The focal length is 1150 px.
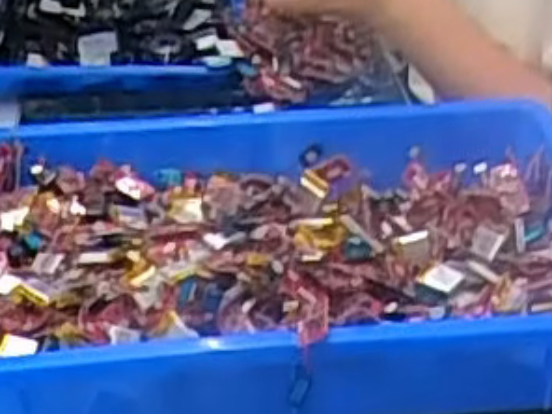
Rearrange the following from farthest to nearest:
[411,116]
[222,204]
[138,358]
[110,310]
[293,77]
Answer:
[293,77] > [411,116] > [222,204] > [110,310] > [138,358]

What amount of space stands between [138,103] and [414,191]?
268 millimetres

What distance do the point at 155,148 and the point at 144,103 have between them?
0.156 metres

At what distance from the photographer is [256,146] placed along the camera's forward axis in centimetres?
72.3

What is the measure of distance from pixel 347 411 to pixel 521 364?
85 millimetres

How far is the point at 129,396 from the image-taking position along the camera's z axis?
530mm

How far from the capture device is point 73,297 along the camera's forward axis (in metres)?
0.569

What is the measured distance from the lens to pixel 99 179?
2.333 feet

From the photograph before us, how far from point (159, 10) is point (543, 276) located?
0.468 metres

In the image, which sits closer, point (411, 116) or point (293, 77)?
point (411, 116)

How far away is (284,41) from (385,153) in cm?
18.4

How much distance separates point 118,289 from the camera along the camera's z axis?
571mm

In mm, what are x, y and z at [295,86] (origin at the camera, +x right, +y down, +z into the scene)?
(15, -90, 864)

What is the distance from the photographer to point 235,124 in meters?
0.721

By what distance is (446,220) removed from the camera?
635mm

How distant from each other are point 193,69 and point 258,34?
0.058m

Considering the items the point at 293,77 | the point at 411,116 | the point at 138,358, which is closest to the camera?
the point at 138,358

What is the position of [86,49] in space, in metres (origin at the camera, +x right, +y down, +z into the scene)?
(-0.143, -0.119, 0.875)

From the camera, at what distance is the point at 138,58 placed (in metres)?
0.877

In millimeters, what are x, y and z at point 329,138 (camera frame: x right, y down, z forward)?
(34, -43, 724)

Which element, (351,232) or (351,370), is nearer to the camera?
(351,370)

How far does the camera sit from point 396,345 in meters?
0.520

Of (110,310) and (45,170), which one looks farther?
(45,170)
